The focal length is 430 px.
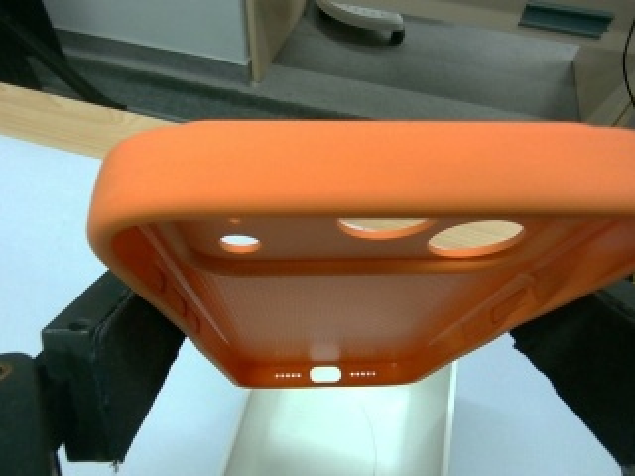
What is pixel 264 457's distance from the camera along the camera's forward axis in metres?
0.266

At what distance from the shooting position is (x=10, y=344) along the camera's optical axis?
12.03 inches

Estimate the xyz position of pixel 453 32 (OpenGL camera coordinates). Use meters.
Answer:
(0.564, 0.854, -1.795)

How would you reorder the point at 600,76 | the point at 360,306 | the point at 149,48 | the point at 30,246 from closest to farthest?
the point at 360,306 → the point at 30,246 → the point at 600,76 → the point at 149,48

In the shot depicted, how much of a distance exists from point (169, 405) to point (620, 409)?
0.274 metres

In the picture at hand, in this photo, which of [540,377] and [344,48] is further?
[344,48]

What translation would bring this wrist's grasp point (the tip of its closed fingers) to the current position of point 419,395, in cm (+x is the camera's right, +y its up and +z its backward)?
(5.9, -9.5, -16.6)

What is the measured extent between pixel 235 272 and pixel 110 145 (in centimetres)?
45.4

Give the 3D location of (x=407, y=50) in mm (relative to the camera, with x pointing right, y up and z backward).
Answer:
(354, 738, -1698)

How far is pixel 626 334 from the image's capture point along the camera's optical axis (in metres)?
0.069

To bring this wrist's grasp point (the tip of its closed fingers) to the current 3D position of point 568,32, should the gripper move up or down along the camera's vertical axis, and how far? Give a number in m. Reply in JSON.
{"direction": "up", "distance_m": 0.547}

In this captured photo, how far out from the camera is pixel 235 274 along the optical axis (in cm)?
7.1

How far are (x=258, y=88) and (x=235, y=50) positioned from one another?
14.6 centimetres

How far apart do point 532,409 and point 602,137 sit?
0.958 feet

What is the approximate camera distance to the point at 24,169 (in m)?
0.410

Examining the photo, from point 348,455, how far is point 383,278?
0.760 feet

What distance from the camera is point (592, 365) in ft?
0.248

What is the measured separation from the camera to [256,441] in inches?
9.79

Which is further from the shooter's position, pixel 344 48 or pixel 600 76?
pixel 344 48

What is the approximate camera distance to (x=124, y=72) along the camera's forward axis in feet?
5.108

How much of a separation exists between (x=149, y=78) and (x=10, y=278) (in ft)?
4.561

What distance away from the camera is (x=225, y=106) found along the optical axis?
146.1cm

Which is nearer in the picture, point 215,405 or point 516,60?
point 215,405

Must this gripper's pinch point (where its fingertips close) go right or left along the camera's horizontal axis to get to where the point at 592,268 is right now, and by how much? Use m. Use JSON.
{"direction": "right", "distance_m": 0.033}

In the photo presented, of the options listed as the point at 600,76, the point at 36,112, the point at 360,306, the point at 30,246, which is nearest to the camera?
the point at 360,306

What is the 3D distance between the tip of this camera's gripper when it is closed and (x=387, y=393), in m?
0.209

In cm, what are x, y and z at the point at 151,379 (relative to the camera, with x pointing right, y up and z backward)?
(-3.2, -2.7, -8.1)
